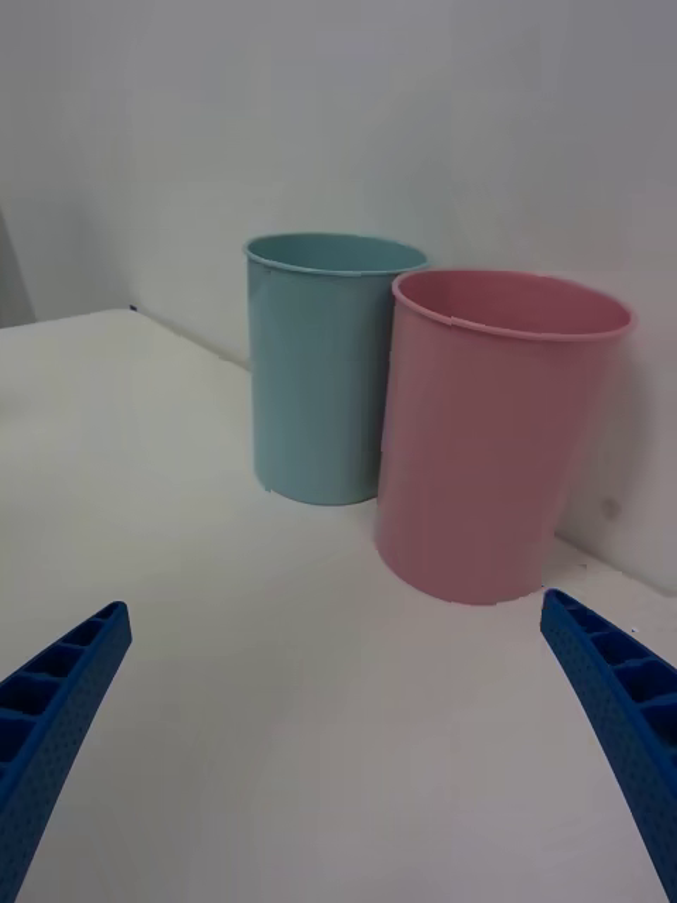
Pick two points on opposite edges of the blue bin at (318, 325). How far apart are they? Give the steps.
Actual size ≈ 26.3 cm
Edge pixels: (336, 234), (336, 504)
Size in the image = 504 - 234 = 270 px
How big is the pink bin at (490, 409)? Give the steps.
Actual size ≈ 26.0 cm
Edge pixels: (492, 603), (516, 272)
Size in the image = √((516 - 492)² + (603 - 272)²) = 332 px
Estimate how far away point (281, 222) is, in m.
0.642
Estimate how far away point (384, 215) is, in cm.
53.5
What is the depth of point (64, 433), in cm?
61.3
